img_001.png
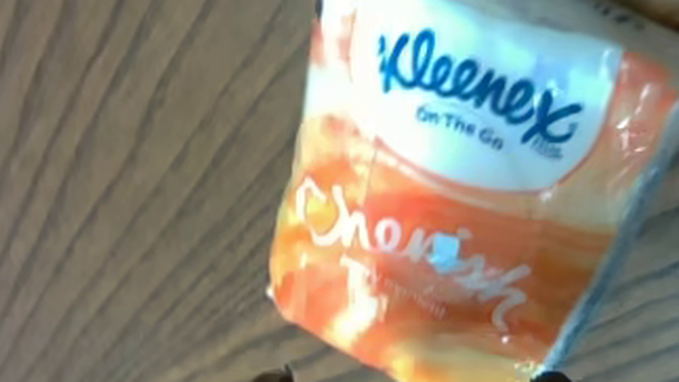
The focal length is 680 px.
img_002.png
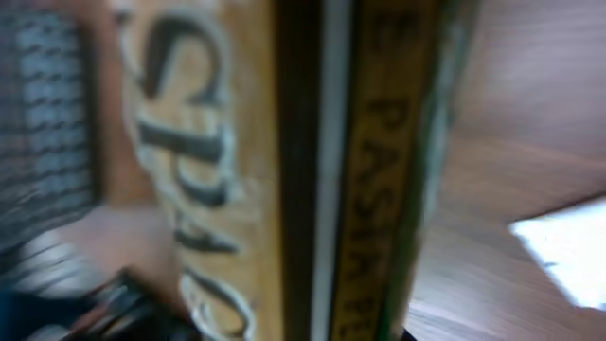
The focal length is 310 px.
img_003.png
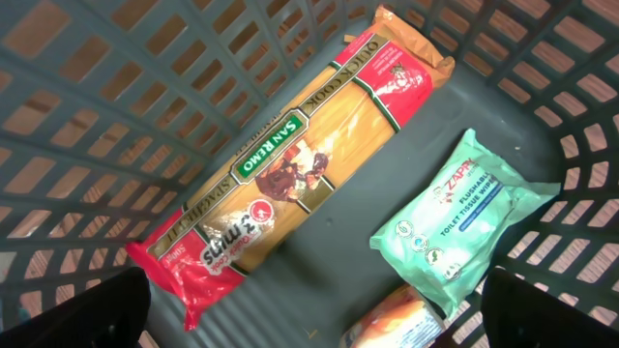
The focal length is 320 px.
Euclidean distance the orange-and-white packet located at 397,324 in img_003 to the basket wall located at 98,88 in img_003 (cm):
23
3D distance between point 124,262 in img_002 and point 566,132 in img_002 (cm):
69
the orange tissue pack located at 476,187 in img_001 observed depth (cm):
10
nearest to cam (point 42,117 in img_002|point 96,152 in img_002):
point 42,117 in img_002
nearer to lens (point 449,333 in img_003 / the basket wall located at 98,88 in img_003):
basket wall located at 98,88 in img_003
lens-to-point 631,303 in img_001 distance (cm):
13
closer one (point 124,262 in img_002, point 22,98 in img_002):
point 22,98 in img_002
